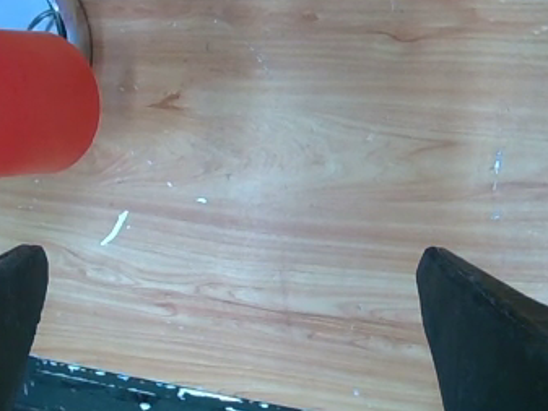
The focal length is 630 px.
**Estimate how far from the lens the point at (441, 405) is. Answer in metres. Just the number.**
0.410

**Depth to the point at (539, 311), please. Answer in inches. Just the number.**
4.1

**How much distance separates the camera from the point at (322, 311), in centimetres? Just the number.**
42.2

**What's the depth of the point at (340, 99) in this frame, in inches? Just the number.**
15.7

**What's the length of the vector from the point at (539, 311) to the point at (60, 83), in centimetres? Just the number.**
28.7

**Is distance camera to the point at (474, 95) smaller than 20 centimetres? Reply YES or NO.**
NO

